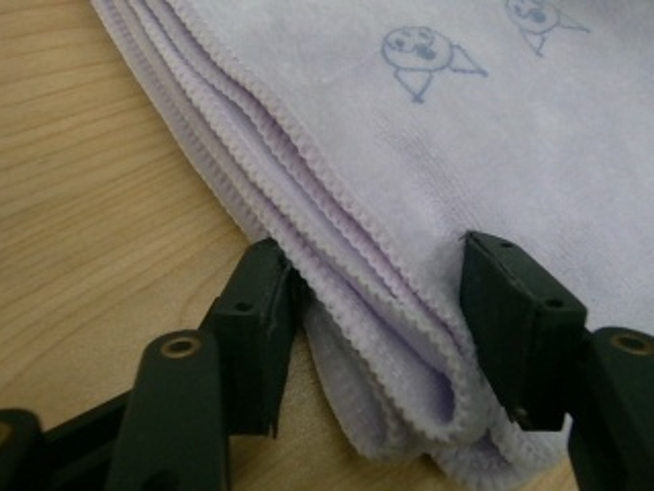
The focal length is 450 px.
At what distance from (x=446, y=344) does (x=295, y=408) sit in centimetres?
3.9

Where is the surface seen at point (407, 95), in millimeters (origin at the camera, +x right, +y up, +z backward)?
(19, 36, -105)

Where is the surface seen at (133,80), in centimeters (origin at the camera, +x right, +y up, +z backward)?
(-5.9, 5.0, -13.5)

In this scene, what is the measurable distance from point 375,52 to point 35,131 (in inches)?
3.71

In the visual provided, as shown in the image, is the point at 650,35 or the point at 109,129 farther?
the point at 650,35

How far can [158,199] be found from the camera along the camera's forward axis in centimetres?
11.9

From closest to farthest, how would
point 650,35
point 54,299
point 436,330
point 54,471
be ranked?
point 54,471 → point 436,330 → point 54,299 → point 650,35

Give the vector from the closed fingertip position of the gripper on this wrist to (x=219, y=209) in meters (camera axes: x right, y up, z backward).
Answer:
(-0.040, 0.012, -0.009)

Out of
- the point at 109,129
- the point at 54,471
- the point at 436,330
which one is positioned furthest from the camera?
the point at 109,129

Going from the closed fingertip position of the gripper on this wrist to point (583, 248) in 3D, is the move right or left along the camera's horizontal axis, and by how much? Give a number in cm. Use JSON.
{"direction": "right", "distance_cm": 4.7}

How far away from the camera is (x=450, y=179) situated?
0.325 ft

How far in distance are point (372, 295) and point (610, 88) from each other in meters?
0.105

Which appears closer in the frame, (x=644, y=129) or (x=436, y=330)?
(x=436, y=330)

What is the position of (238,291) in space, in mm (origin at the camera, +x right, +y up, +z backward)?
(-15, -8, -74)

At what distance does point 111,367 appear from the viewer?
99 millimetres

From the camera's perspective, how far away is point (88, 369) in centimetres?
9.8

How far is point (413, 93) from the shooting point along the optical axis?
0.106 m

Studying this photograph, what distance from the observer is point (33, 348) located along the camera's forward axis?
0.098m

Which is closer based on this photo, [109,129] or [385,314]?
[385,314]

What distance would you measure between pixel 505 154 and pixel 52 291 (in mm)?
112

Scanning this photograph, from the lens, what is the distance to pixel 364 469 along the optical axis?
0.304 ft

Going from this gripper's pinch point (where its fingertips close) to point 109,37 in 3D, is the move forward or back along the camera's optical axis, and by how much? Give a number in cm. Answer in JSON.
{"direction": "forward", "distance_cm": 3.0}

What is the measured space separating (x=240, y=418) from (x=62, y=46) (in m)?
0.130

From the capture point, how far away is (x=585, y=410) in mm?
64

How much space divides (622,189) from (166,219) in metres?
0.117

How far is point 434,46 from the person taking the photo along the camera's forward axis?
0.376 ft

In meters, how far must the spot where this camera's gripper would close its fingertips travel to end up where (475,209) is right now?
0.027
